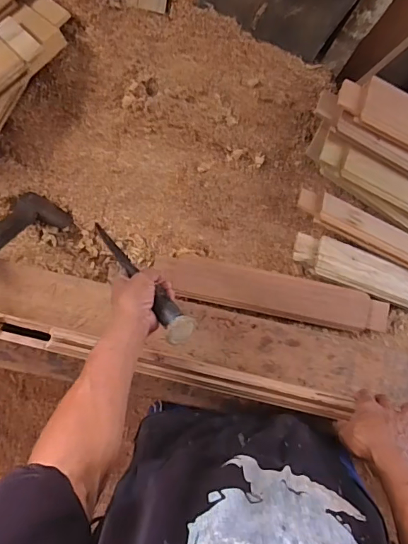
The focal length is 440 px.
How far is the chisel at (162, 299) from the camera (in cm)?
69.0
